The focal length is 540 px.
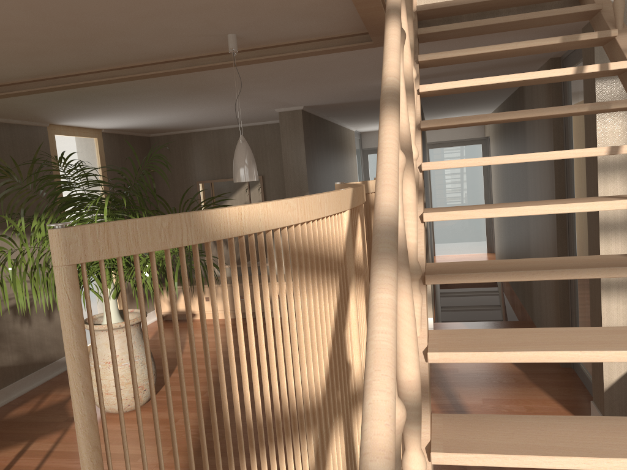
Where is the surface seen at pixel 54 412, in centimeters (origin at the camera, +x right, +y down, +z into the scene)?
(-205, 140, 428)

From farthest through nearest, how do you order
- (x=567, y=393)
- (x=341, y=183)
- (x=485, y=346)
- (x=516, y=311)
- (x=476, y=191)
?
(x=476, y=191) > (x=516, y=311) > (x=567, y=393) > (x=341, y=183) > (x=485, y=346)

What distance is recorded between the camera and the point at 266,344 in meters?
5.59

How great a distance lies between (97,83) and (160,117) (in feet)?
6.46

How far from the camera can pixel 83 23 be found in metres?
2.54

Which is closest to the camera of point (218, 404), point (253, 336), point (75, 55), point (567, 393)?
point (253, 336)

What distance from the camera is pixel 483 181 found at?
981cm

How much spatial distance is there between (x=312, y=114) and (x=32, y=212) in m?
3.05

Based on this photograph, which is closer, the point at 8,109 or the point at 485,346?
the point at 485,346

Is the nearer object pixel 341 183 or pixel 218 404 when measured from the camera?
pixel 341 183

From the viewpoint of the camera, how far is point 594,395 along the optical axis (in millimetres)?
3378

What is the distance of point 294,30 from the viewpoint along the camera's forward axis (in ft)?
9.75

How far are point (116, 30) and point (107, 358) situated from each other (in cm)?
240

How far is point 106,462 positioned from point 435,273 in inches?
109

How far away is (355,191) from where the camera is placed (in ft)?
4.65

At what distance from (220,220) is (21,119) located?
476 cm

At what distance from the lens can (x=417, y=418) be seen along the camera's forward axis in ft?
3.74

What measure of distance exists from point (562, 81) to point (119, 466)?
3273 mm

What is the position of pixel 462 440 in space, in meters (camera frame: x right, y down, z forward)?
(0.36, 0.50, 1.31)

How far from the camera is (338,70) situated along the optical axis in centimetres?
384

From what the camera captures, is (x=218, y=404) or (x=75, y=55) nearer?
(x=75, y=55)

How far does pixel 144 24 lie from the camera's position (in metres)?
2.64

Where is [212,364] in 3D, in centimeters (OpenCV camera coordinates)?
(-95, 122, 511)
